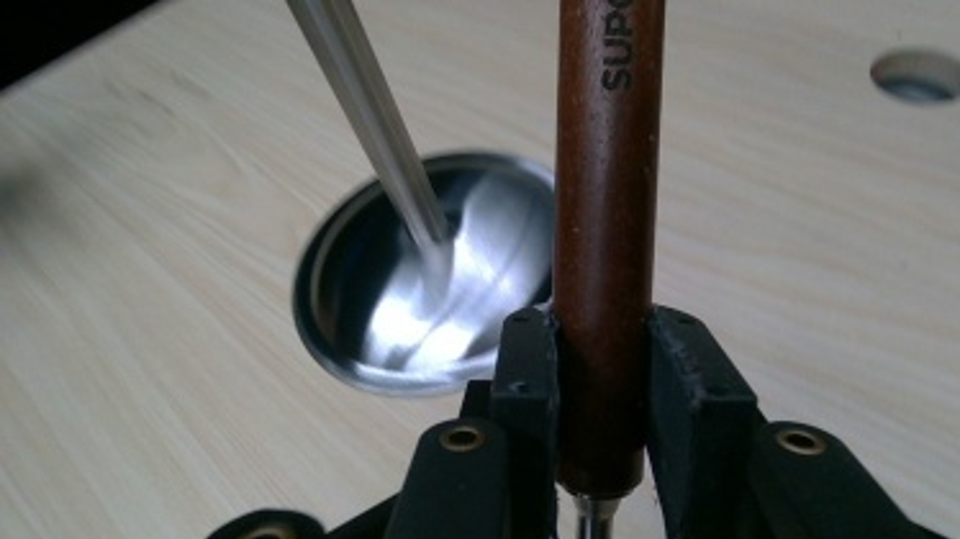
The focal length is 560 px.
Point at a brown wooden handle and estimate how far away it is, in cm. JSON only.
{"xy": [609, 29], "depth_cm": 8.0}
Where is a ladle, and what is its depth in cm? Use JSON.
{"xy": [406, 299], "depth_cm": 26.2}
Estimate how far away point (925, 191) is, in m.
0.253
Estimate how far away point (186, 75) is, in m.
0.407
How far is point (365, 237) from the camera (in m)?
0.283
